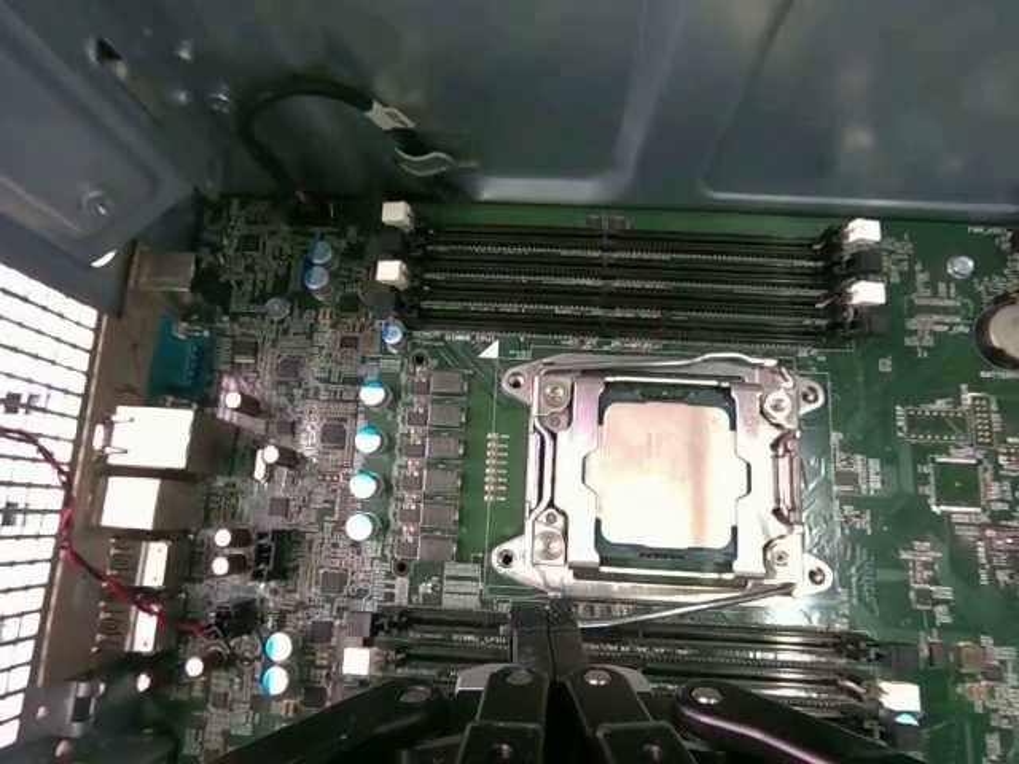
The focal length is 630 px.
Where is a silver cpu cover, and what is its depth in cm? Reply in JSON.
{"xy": [685, 481], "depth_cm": 18.9}
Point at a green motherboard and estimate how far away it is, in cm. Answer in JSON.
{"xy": [911, 441], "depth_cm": 19.8}
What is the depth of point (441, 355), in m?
0.207
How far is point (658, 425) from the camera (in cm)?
19.2
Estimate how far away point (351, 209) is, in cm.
21.9
